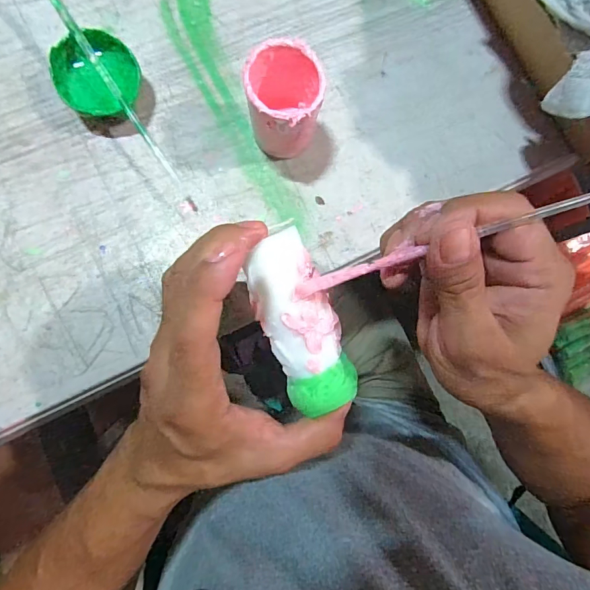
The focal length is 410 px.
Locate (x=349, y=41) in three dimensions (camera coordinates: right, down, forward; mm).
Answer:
(46, -202, 333)

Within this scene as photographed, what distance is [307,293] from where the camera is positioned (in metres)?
0.215

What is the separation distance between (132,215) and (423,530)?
0.289m

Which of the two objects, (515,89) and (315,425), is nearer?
(315,425)

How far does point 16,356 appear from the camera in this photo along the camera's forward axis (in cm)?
29.1

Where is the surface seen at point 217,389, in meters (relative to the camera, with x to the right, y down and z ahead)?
(-0.035, 0.045, 0.196)

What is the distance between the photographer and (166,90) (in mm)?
319

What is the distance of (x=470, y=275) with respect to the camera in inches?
7.15

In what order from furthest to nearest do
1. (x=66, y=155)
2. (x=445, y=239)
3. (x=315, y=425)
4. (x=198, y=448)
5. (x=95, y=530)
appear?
(x=66, y=155) → (x=95, y=530) → (x=315, y=425) → (x=198, y=448) → (x=445, y=239)

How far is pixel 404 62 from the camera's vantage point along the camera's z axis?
1.093ft

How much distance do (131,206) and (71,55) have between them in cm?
10.2

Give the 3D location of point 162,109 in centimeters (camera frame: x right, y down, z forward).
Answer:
(-9.5, -13.5, 31.6)

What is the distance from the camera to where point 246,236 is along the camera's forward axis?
20.8 centimetres

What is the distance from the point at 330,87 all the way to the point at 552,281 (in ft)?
0.758

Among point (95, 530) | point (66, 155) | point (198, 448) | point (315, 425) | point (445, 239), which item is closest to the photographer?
point (445, 239)

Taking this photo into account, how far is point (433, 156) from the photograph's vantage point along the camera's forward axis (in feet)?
1.067

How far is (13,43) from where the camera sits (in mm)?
317

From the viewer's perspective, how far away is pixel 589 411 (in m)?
0.301

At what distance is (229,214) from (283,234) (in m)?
0.109

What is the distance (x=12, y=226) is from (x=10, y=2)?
0.537 ft

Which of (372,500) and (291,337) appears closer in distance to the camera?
(291,337)

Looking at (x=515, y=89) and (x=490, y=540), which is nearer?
(x=490, y=540)

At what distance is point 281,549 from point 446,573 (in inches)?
4.30
